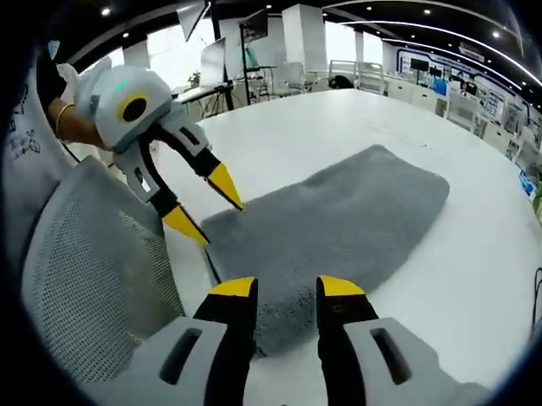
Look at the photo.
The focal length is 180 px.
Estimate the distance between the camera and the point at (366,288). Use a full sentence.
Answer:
The photo places the point at (366,288) at a depth of 15.6 cm.
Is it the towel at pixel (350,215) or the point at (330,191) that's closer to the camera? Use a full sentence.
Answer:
In the depth comparison of the towel at pixel (350,215) and the point at (330,191), the closer one is the towel at pixel (350,215).
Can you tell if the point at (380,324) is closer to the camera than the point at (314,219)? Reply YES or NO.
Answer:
YES
